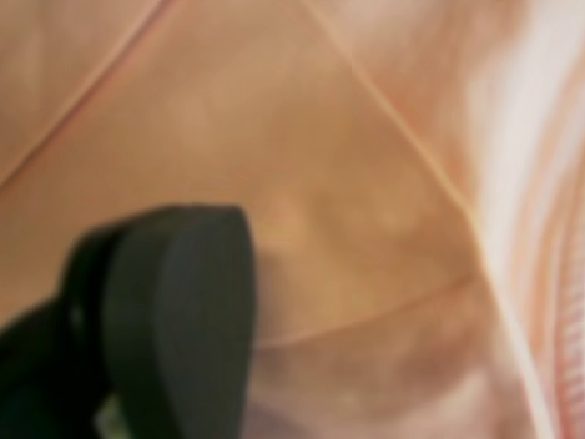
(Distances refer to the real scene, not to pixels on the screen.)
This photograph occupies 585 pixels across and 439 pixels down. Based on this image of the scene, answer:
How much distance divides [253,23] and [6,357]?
0.115 metres

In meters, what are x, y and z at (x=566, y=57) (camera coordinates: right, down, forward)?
(0.065, -0.039, 0.157)

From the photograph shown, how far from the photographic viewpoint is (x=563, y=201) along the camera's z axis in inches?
6.27

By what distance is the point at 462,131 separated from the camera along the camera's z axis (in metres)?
0.162

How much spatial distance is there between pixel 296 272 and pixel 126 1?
75 millimetres

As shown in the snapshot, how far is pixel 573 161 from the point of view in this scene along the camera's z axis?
0.159m

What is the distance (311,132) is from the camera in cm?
16.9

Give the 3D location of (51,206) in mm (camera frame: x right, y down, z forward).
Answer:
(-58, -2, 187)

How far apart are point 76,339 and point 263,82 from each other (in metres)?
0.105

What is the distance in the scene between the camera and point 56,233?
184 millimetres

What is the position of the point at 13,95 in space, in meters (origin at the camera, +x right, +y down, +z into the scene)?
(-0.064, -0.029, 0.185)

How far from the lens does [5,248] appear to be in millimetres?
188

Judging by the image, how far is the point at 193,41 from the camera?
178 mm

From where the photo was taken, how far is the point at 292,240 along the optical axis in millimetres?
166

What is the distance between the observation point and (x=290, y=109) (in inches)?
6.73

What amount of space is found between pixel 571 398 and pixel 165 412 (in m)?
0.106

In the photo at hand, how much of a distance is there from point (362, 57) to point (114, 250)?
0.100 metres

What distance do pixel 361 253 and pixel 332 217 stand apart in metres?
0.011
